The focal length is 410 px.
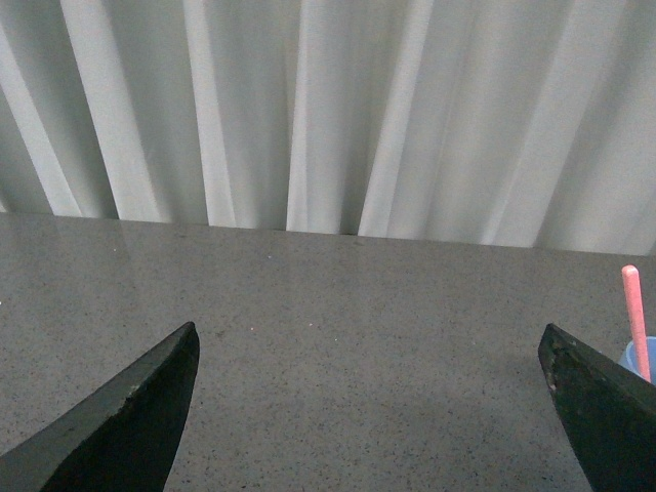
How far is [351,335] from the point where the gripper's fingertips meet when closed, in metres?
0.39

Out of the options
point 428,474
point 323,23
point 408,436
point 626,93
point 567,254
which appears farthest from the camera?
point 567,254

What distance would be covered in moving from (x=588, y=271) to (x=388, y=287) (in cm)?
31.5

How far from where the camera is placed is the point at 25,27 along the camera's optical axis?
0.54m

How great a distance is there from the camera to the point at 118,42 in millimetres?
532

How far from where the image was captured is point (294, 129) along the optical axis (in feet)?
1.84

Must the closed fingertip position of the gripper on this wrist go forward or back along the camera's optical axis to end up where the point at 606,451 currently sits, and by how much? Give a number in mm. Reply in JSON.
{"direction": "back", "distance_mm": 23}

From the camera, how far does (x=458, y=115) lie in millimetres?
573

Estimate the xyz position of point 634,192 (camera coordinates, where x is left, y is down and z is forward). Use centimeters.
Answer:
(-45.7, -8.9, 60.3)

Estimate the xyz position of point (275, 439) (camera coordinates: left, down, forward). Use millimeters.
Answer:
(47, 167, 363)

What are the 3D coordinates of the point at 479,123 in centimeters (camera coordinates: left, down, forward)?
(-21.3, -18.1, 57.4)

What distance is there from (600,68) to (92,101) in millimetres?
688

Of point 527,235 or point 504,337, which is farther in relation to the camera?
point 527,235

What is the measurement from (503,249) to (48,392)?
633 millimetres

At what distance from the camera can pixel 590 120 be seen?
56.8 centimetres

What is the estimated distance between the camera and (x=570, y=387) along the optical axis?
8.7cm

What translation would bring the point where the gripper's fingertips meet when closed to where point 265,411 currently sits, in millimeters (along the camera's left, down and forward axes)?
(68, 130, 286)

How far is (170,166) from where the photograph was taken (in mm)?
652

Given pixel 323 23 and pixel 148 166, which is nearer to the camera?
pixel 323 23

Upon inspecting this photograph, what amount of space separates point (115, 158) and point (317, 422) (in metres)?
0.50

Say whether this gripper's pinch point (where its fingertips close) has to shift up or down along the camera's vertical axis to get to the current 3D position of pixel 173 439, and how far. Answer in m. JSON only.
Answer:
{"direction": "down", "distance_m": 0.019}

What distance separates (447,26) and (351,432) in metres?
0.48

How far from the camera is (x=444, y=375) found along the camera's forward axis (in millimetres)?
433

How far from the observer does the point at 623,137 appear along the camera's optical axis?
567 mm

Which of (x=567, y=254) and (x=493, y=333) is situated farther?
(x=567, y=254)

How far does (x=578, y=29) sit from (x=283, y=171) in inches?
16.95

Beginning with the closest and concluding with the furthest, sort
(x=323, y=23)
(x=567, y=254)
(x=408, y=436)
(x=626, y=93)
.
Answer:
(x=408, y=436)
(x=323, y=23)
(x=626, y=93)
(x=567, y=254)
